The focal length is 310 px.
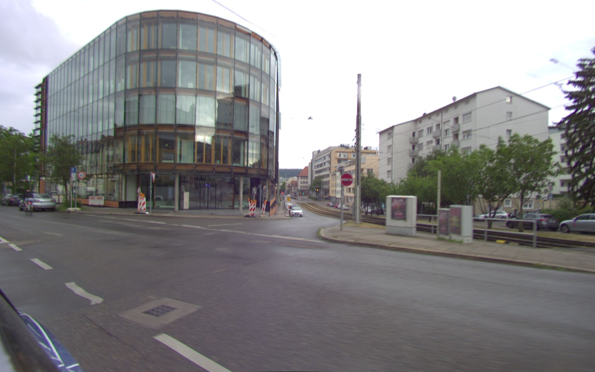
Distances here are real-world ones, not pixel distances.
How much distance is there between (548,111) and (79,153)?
65481mm

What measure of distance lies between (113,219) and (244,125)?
547 inches

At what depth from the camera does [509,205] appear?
49635 millimetres

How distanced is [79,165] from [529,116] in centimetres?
6217

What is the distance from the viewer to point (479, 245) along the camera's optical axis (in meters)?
9.20

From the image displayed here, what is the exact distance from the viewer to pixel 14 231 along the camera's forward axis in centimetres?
1290

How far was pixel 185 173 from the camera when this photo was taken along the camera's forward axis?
86.5 feet

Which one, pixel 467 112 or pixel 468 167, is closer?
pixel 468 167

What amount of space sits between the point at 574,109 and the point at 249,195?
3284 centimetres

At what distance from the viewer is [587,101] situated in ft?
93.1

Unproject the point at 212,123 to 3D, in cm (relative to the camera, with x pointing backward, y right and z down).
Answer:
(-2713, -704, -523)

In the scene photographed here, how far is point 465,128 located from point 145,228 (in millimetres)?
52375

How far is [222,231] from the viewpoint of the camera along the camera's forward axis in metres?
13.4

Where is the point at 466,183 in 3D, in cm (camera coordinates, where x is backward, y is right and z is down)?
(-2649, 1485, -12)

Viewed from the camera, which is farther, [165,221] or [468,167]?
[468,167]

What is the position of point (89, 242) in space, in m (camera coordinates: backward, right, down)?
(-9.51, -6.27, 1.73)

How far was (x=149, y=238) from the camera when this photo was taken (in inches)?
420

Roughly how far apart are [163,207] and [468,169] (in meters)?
28.8

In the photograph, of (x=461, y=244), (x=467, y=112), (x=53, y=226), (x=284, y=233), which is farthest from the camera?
(x=467, y=112)

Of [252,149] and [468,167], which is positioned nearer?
[468,167]

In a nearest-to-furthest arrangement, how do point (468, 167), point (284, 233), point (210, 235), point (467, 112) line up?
point (210, 235) → point (284, 233) → point (468, 167) → point (467, 112)

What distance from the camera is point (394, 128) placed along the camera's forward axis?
66.7m

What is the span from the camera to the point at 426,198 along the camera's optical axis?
32.6 metres
